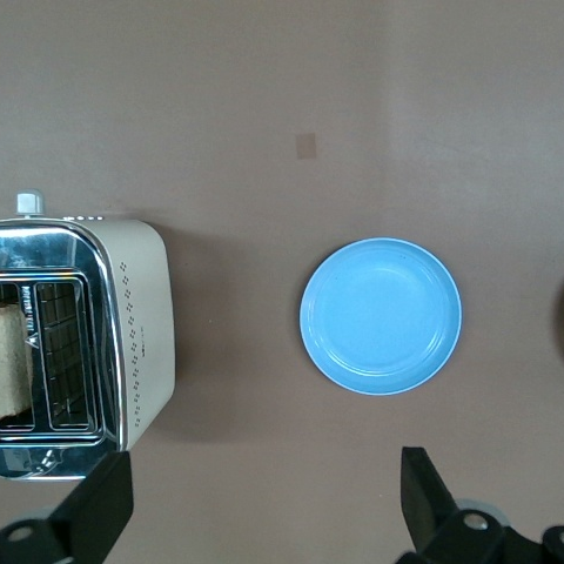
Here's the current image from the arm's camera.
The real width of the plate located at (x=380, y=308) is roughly 19.8 cm.
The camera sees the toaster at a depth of 39.9 cm.
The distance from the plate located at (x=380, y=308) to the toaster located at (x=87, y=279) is 33.9 cm.
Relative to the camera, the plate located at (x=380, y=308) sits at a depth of 57.4 cm.
